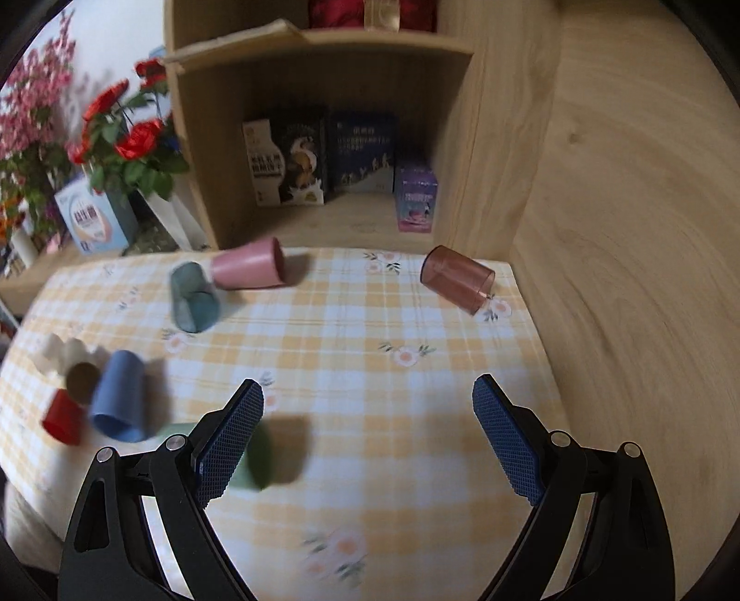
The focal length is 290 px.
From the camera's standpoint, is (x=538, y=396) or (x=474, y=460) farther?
(x=538, y=396)

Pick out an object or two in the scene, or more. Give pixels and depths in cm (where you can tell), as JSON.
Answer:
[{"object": "green cup", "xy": [252, 456], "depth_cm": 22.7}, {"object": "blue cup", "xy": [118, 398]}, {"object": "wooden wall", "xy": [625, 231]}]

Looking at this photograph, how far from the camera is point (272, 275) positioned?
38.7 centimetres

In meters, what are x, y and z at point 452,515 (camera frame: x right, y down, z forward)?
(0.085, 0.203, 0.214)

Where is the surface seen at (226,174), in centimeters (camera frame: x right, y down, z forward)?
(-27.0, -26.1, 47.0)

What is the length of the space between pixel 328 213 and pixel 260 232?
0.515 feet

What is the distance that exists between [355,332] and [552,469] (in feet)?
1.04

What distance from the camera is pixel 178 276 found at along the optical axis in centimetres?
35.4

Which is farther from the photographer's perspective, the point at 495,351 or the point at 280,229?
the point at 280,229

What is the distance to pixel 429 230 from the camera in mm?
566

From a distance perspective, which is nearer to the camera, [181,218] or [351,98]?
[181,218]

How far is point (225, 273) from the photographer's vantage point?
0.39 metres

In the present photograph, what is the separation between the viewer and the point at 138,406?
24.2 cm

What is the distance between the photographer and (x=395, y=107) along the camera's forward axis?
22.76 inches

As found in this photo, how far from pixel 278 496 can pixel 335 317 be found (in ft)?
0.78

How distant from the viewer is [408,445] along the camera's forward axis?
10.59 inches

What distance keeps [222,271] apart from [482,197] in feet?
1.36

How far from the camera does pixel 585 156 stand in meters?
0.23
